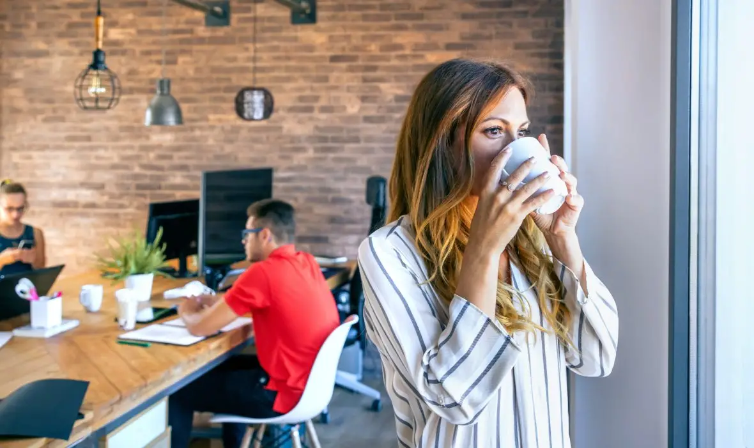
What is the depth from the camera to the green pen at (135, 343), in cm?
246.5
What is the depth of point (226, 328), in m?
2.816
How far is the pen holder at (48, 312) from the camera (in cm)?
260.9
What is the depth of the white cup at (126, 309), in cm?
270.5
